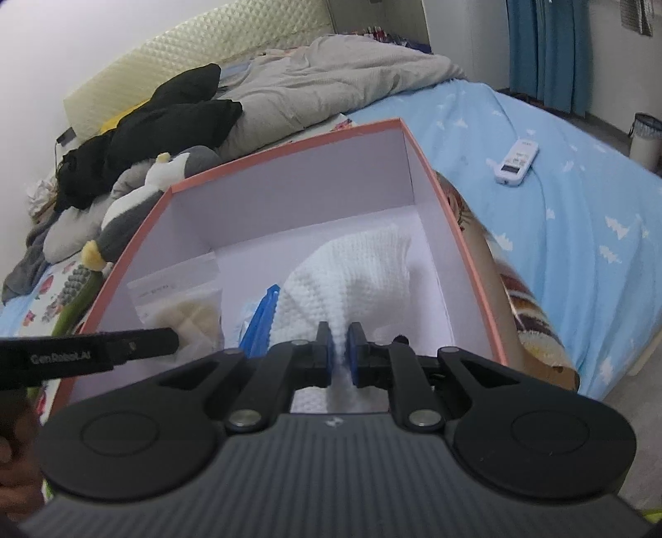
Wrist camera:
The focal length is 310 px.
Tell me the distance from the camera to the white remote located at 517,162.
Answer: 362 mm
What distance separates the white textured cloth located at 352,273 from the camera?
Answer: 169 mm
Pixel 559,424 — depth?
Answer: 48 mm
Is the grey duvet located at 331,79 in excess of 400 mm from the lens? (yes/no)
Answer: yes
How far away from the viewer does pixel 478,419 sit?
Answer: 57 mm
Report the depth value at pixel 469,287.
Answer: 144 mm
Which object has the greater depth, pixel 280,493 or pixel 299,321?
Answer: pixel 299,321
